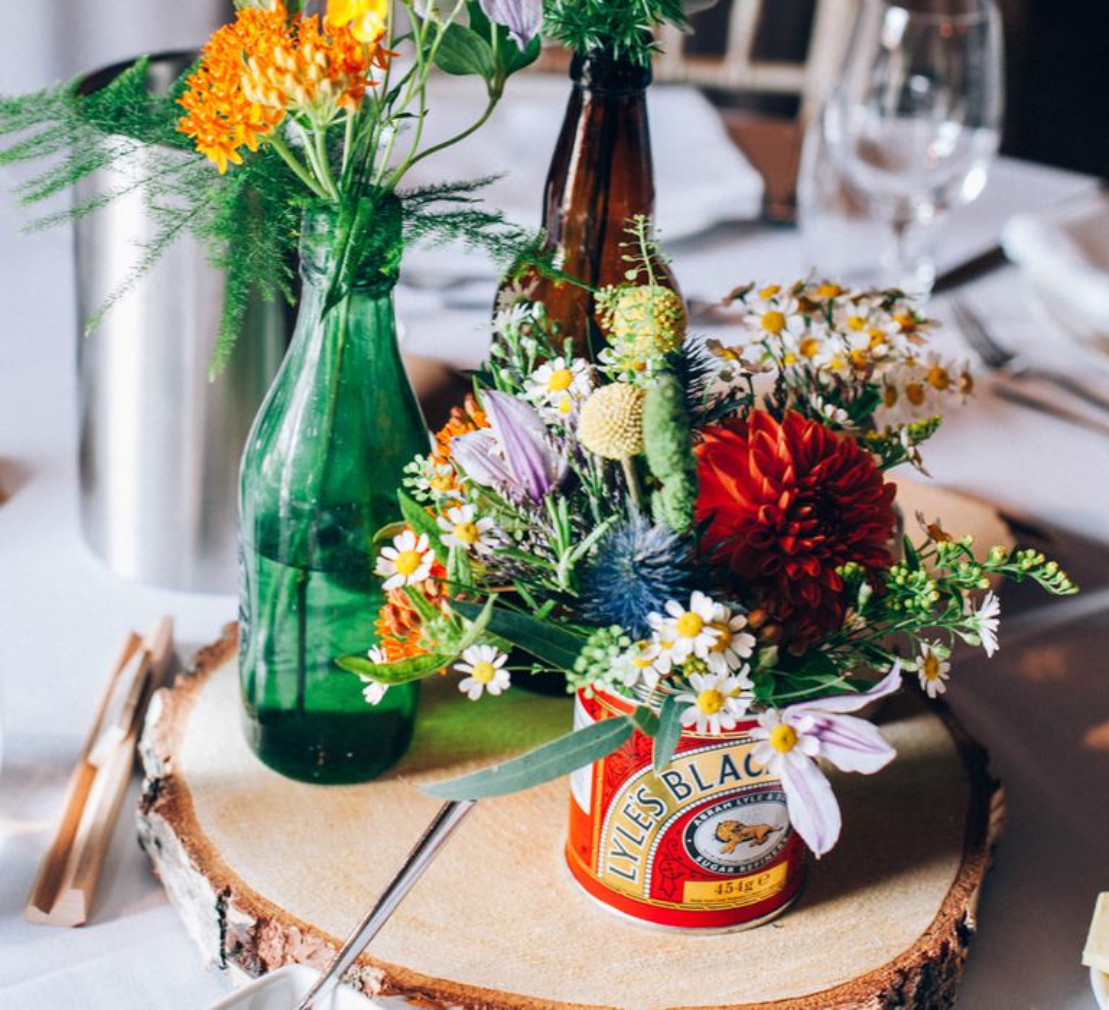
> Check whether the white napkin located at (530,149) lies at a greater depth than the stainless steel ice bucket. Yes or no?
yes
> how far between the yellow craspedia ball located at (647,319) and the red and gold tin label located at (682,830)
6.4 in
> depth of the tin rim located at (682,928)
28.4 in
